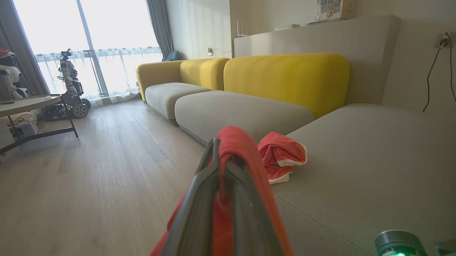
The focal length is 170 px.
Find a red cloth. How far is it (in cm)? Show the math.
Pixel: (282, 152)
Endpoints: (276, 133), (289, 172)
Span in the image = sqrt((289 - 276)**2 + (172 - 133)**2) = 41 px
Real span ~ 12.2 cm
Depth = focal length * real span / span in the image = 170 * 12.2 / 41 = 50.6 cm
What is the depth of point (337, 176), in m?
0.479
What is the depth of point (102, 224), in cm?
82.1
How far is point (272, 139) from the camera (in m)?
0.520
